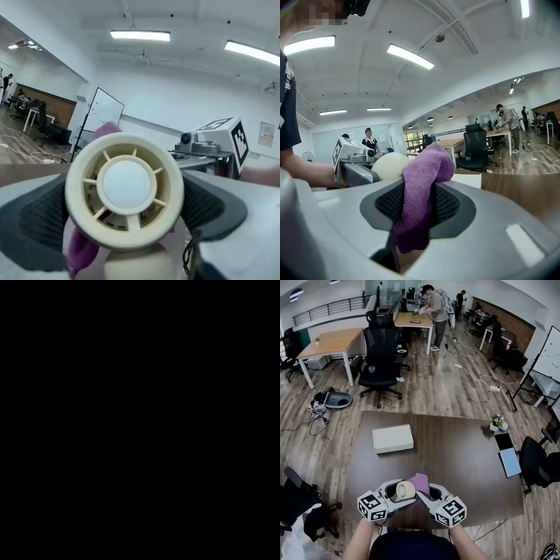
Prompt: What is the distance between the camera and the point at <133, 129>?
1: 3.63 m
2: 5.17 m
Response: 1

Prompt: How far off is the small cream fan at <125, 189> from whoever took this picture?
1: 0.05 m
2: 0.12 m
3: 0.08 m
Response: 3

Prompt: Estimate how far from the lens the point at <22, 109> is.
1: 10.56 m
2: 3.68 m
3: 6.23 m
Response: 2

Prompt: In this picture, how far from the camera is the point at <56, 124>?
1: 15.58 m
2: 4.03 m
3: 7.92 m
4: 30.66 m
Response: 2

